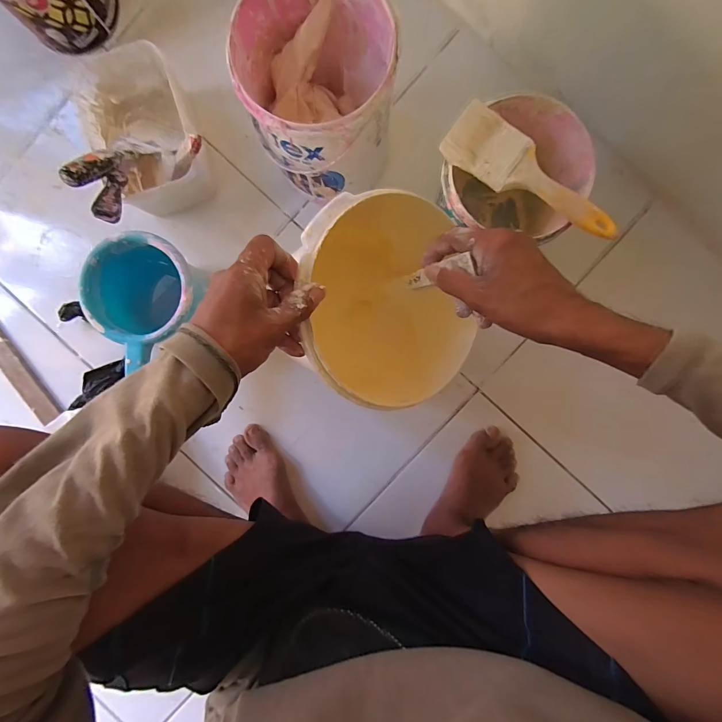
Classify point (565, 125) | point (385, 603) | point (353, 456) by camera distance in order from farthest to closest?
point (353, 456) > point (565, 125) > point (385, 603)

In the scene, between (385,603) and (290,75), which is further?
(290,75)

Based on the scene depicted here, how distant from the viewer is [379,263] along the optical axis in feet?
1.51

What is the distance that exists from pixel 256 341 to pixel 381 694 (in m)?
0.26

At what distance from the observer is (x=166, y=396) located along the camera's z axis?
0.686 feet

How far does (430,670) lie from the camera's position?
24.7cm

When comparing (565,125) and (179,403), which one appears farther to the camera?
(565,125)

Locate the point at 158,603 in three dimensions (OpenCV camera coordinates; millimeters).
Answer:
(-165, 198, 282)

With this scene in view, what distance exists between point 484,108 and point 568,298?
0.27m

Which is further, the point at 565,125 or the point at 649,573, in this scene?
the point at 565,125

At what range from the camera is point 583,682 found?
0.24m

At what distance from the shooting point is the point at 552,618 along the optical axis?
266 millimetres

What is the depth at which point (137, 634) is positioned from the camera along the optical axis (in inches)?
10.71

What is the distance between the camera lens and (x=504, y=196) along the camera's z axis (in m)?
0.54

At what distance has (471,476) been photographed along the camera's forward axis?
20.39 inches

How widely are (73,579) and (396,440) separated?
438 millimetres

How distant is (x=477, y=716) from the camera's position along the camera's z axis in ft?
0.67

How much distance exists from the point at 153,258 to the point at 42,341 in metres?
0.23

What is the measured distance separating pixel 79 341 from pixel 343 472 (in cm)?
50.0

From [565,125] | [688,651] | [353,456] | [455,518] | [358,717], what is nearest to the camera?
[688,651]

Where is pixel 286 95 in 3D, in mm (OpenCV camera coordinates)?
(-95, -339, 441)

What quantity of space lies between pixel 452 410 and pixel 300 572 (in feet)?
1.05

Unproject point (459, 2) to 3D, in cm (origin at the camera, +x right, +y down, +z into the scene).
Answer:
(14.9, -54.5, 52.4)
